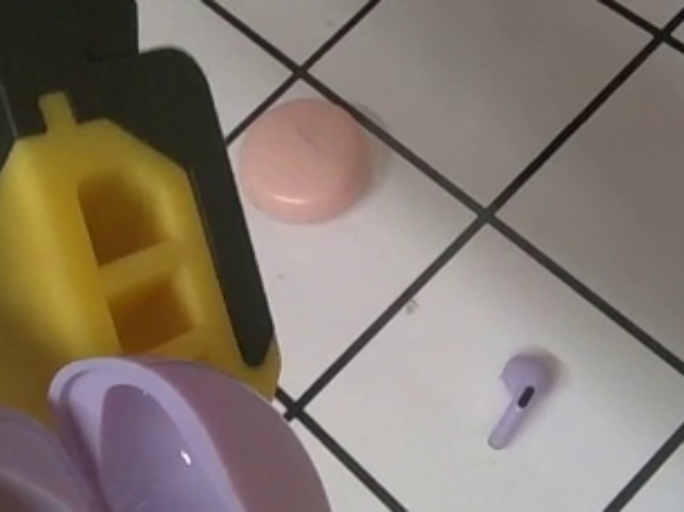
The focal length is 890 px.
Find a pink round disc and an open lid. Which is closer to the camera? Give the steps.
Pink round disc: at (302, 162), depth ≈ 32.8 cm
Open lid: at (186, 481), depth ≈ 8.9 cm
Comparison: 8.9 < 32.8
Closer: open lid
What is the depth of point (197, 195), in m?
0.103
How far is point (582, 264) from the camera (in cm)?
31.3
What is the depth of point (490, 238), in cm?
32.3
